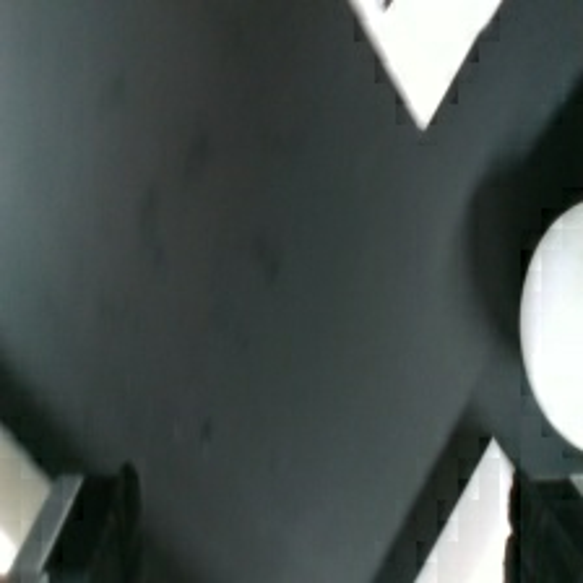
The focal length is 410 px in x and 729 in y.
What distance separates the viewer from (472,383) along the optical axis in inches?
8.28

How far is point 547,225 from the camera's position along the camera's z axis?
0.20m

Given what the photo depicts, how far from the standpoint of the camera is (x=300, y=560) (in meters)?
0.23

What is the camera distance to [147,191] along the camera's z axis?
192 millimetres

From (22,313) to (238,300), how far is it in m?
0.10

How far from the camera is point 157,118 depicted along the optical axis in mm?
187

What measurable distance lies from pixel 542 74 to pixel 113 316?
21.1cm

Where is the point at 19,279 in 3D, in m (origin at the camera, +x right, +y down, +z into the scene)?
(-0.132, -0.002, 0.198)

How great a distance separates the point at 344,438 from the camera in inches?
8.41

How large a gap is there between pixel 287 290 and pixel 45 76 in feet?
0.40

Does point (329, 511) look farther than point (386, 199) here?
Yes

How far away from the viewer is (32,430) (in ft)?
0.69

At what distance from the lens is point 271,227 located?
0.643ft

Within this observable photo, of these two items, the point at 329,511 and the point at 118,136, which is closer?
the point at 118,136

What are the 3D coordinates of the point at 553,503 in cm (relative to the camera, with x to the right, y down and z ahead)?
(4.5, 2.1, 7.3)

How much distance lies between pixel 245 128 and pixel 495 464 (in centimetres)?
15.5

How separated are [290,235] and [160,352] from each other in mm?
73

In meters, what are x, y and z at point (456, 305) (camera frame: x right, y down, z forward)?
(0.080, 0.005, 0.204)

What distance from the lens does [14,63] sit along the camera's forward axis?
18.3 cm

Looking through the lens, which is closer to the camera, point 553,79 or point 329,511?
point 553,79

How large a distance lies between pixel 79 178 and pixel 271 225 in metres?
0.09
